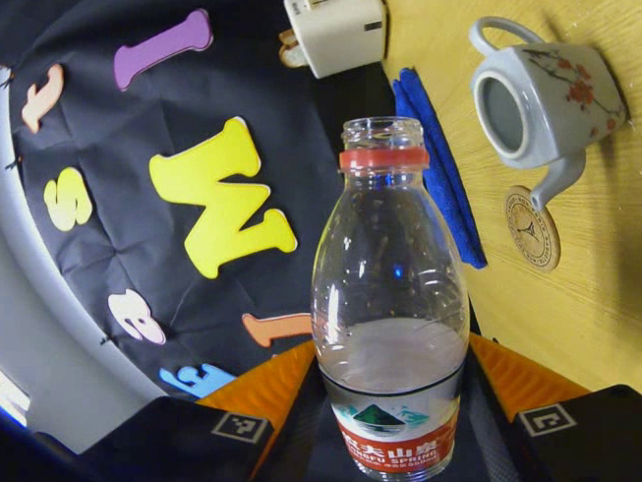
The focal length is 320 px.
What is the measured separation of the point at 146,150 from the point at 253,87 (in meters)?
0.330

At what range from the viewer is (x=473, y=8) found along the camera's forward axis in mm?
165

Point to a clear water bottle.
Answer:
(389,280)

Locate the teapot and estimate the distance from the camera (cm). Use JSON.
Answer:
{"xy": [545, 108], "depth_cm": 8.7}

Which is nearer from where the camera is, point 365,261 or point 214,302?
point 365,261

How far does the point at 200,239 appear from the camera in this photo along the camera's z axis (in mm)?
711

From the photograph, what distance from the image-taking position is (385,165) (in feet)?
0.301

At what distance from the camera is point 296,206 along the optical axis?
645mm

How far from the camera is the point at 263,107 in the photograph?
604mm

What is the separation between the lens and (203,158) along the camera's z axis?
25.78 inches

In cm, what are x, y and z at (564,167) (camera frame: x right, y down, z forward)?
(10.9, -3.6, 10.7)

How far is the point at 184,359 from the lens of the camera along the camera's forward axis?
88.7 centimetres

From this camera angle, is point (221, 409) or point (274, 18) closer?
point (221, 409)

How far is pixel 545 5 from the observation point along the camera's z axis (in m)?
0.094

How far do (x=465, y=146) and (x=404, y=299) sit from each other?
1.056 feet

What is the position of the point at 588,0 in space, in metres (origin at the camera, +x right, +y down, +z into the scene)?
(0.119, -0.131, 0.063)

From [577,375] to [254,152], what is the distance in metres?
0.689

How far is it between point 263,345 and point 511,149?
80.6 cm

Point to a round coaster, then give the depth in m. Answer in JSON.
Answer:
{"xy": [532, 228], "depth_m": 0.243}

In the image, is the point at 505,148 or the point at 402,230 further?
the point at 505,148
